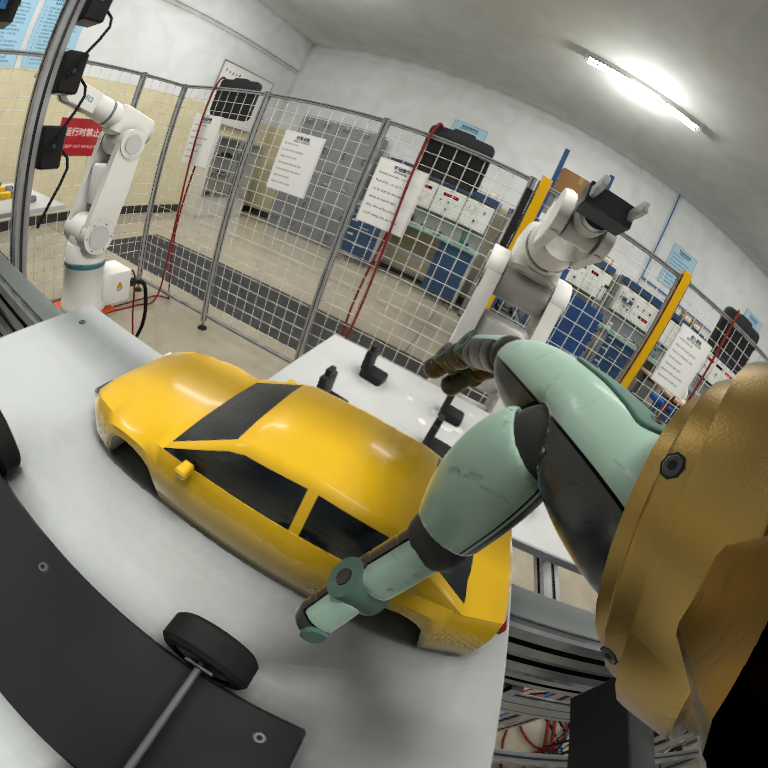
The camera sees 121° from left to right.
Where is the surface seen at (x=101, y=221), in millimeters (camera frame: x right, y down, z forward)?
(-907, -521, 839)

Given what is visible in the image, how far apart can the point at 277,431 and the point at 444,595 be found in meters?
0.10

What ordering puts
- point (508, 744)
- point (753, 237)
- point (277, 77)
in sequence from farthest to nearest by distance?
point (277, 77) → point (753, 237) → point (508, 744)

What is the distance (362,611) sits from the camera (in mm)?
92

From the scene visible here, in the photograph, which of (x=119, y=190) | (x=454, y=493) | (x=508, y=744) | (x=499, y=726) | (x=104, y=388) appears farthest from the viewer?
(x=119, y=190)

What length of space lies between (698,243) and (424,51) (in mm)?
4668

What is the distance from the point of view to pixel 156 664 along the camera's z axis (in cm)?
8.8

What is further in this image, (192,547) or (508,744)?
(508,744)

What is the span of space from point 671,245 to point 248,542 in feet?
19.46

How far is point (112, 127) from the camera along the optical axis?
70.0cm

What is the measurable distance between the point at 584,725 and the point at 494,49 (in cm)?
470.4

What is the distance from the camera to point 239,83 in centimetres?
133.5

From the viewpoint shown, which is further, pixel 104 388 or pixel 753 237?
pixel 753 237

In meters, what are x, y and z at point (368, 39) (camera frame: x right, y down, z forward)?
(-0.211, -4.698, 3.386)

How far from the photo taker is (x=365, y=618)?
0.16 m

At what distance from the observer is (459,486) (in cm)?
7.9

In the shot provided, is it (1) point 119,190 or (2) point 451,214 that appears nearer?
(1) point 119,190

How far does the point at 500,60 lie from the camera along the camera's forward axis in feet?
9.24

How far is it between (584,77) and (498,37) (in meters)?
0.95

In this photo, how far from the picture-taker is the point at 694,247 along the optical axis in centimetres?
368.2

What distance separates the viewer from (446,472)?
0.08m

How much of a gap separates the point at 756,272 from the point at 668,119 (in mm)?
3455

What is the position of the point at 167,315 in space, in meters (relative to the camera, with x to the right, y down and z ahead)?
(-1.295, -0.410, 1.889)
